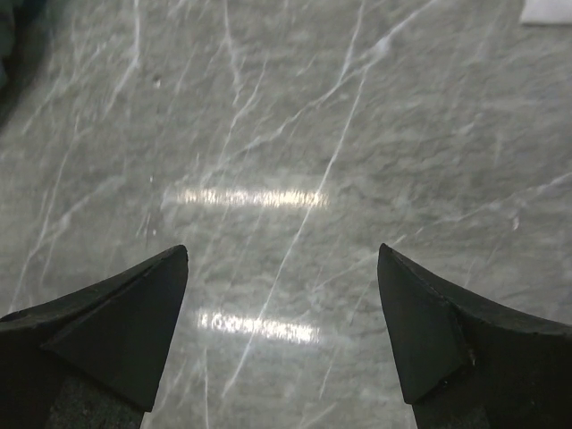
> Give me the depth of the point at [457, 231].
Roughly 11.1 in.
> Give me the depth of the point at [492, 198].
Roughly 10.9 in.
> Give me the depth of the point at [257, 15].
Roughly 13.6 in.
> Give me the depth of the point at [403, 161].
Roughly 11.7 in.
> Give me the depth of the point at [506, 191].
Roughly 10.8 in.
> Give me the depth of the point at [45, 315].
Roughly 3.0 in.
